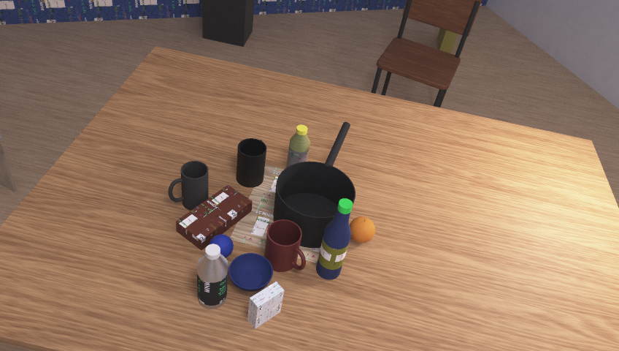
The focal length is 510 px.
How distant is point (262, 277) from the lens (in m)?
1.178

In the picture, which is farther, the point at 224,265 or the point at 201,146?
the point at 201,146

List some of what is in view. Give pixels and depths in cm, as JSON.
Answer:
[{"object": "mug", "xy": [250, 164], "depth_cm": 133.8}, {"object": "bowl", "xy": [250, 272], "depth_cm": 118.6}, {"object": "ball", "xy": [223, 244], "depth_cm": 117.3}, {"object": "box", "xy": [265, 304], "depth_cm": 104.6}]

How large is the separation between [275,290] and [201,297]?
0.162m

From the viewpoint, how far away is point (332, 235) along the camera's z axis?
1.111m

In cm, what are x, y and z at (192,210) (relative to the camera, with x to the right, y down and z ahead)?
(-28.9, 8.7, 125.3)

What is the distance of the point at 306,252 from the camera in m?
1.257

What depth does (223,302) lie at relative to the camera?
111.0 centimetres

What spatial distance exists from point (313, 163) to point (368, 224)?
21.8cm

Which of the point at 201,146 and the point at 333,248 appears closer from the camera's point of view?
the point at 333,248

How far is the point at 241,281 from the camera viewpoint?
116.5 cm

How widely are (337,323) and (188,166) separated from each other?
530mm

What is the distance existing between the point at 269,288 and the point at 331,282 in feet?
0.631

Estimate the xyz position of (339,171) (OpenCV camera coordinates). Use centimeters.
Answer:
(7.7, -1.0, 132.6)

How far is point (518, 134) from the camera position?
5.811ft

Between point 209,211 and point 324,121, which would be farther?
point 324,121

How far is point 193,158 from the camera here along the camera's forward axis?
145.1 cm

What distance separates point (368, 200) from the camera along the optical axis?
1.423 meters
